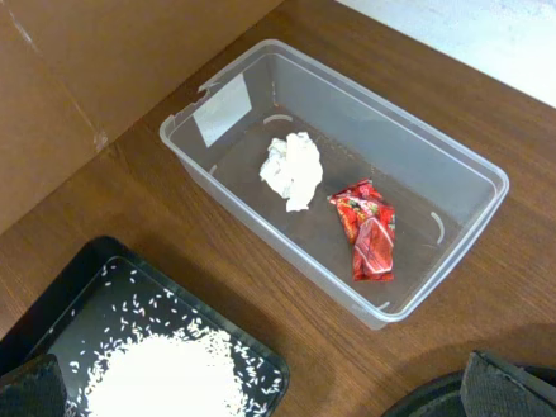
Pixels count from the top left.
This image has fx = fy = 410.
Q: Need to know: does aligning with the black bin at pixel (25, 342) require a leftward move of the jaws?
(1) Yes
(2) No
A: 1
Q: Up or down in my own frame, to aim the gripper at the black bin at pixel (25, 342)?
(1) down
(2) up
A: 1
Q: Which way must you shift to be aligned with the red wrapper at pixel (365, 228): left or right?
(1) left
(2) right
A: 2
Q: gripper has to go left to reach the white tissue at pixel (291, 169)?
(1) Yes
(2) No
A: 2
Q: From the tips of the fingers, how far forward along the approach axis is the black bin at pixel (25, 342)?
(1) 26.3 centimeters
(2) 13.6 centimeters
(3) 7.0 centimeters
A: 1
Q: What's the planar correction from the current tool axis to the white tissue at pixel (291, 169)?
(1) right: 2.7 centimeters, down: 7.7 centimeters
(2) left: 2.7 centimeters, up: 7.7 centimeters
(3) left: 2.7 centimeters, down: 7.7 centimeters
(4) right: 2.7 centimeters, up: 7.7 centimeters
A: 1
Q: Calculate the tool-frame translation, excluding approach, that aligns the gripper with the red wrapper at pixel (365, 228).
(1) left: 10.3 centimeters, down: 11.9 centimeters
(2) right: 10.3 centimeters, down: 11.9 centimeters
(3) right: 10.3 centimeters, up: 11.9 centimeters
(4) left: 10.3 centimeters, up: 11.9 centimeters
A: 2
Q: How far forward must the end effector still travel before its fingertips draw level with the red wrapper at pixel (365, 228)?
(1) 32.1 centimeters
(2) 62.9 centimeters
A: 1
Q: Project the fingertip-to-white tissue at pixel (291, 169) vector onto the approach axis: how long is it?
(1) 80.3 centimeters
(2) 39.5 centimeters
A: 2
